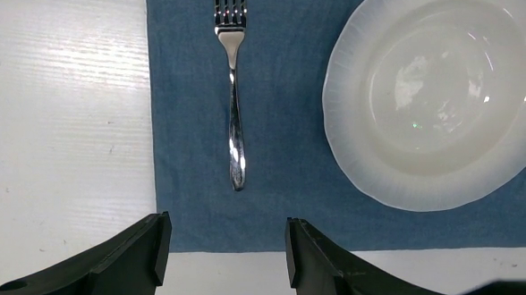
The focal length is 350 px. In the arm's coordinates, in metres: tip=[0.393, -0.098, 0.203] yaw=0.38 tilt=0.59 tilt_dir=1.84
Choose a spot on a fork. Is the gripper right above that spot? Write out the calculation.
Fork: at (228, 16)
Going straight down, the gripper lands at: (219, 144)
Offset right in the image ≈ 0.009 m
Offset up in the image ≈ 0.108 m
Image right, in the arm's axes = (cos(yaw), sin(yaw)) = (cos(0.38), sin(0.38)) = (0.929, 0.371)
Image up, in the arm's axes = (-sin(yaw), cos(yaw)) = (-0.371, 0.929)
Move = offset right × image right + offset up × image up = 0.009 × (0.929, 0.371) + 0.108 × (-0.371, 0.929) = (-0.032, 0.104) m
Target = tip + move = (0.393, -0.098) + (-0.032, 0.104) = (0.361, 0.006) m
Distance to move = √((-0.032)² + 0.104²) = 0.109 m
Lined up (within 0.02 m)? 0.109 ≥ 0.02, so no
